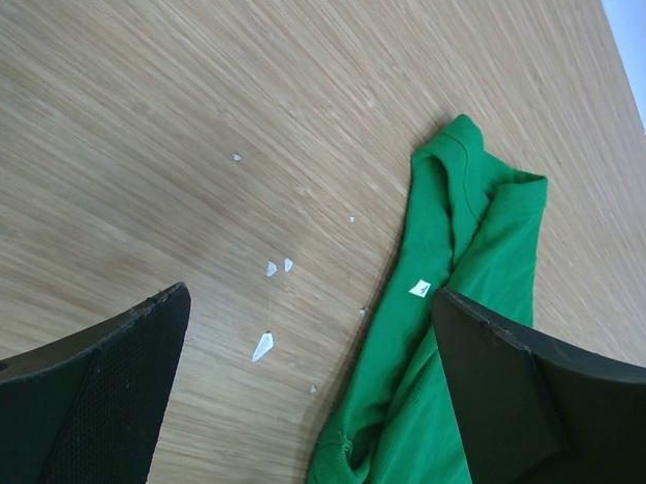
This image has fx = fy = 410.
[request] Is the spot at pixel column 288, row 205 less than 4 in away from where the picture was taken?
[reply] no
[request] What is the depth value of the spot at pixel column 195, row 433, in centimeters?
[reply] 19.5
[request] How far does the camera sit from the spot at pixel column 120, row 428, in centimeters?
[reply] 9.5
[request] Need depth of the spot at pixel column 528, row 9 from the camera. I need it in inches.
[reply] 13.9
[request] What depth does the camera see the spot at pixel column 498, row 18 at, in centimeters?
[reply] 32.5
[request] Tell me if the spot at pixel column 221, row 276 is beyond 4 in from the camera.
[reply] yes
